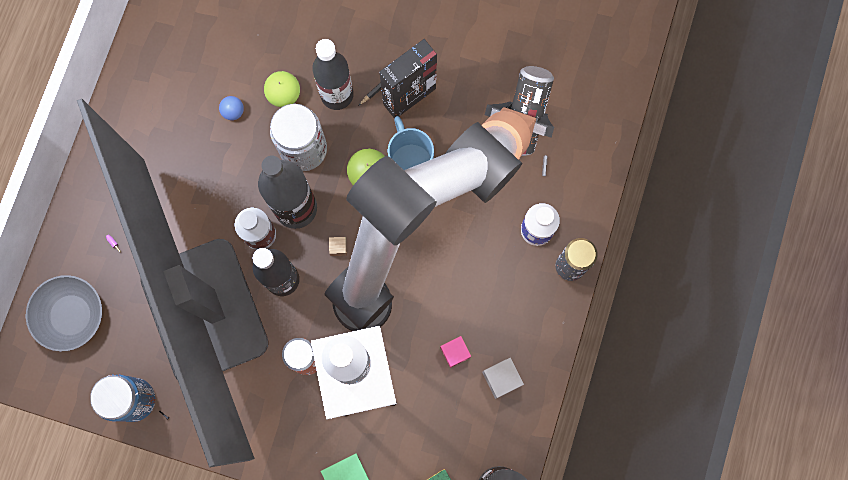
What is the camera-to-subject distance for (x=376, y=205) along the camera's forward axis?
1.289 m

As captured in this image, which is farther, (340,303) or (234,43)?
(234,43)

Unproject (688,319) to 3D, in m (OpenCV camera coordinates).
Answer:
(0.450, 0.135, 1.796)

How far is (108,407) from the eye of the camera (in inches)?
65.68

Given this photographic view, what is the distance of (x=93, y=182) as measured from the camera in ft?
6.141

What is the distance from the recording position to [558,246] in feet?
6.075

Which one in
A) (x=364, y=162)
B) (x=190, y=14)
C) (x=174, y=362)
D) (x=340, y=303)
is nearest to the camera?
(x=174, y=362)

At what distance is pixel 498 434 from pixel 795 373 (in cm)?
126.6

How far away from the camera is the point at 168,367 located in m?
1.814

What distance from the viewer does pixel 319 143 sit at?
1781 millimetres

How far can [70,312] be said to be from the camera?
5.992 feet

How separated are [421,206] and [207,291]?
584 millimetres

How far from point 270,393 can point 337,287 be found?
0.253 meters

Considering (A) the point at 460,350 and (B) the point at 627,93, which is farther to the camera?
(B) the point at 627,93

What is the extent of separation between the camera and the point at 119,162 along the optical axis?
5.137ft

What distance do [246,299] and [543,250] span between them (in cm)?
52.4

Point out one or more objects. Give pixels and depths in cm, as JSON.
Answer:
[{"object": "bottle", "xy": [332, 76], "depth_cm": 174.1}, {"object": "mug", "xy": [410, 146], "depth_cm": 188.0}]

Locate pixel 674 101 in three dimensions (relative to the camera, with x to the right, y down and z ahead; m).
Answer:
(0.659, -0.364, 2.778)
